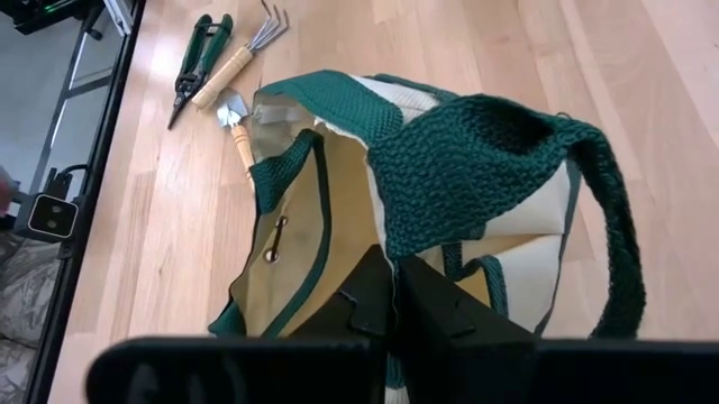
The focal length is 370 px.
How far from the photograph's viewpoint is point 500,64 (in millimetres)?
333

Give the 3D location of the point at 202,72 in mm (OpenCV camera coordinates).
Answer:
(-195, -162, 458)

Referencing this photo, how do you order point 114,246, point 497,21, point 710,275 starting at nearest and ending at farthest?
point 710,275
point 497,21
point 114,246

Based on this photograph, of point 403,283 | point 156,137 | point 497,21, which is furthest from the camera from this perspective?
point 156,137

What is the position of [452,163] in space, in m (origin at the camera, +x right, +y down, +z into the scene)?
(0.025, -0.010, 0.095)

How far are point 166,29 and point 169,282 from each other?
1.268ft

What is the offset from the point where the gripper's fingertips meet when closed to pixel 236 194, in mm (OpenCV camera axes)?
(-136, -25, 270)

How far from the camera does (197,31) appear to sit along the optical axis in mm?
480

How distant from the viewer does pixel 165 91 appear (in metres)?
0.482

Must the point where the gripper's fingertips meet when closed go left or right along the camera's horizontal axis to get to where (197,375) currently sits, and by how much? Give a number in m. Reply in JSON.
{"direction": "left", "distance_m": 0.026}

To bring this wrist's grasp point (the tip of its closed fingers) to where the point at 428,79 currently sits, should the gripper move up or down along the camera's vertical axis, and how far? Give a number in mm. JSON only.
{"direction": "up", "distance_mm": 137}

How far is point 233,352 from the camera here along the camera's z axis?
3.4 cm

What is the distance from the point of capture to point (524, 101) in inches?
12.32

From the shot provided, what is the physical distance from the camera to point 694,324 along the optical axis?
0.738 feet

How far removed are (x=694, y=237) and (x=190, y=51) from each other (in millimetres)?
546

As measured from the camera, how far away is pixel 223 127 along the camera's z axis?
0.422 m

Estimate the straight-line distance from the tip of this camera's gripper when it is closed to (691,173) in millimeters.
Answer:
270

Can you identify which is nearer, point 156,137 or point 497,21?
point 497,21

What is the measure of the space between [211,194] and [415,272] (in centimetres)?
35.0

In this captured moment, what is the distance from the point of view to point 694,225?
24.2 cm

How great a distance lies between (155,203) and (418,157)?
1.320 feet

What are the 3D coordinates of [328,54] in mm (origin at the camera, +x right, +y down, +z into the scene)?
(-32, -164, 408)

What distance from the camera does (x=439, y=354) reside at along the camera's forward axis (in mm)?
61

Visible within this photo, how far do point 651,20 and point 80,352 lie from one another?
0.618 meters

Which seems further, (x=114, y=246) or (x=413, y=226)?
(x=114, y=246)

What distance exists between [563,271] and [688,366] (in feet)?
0.832
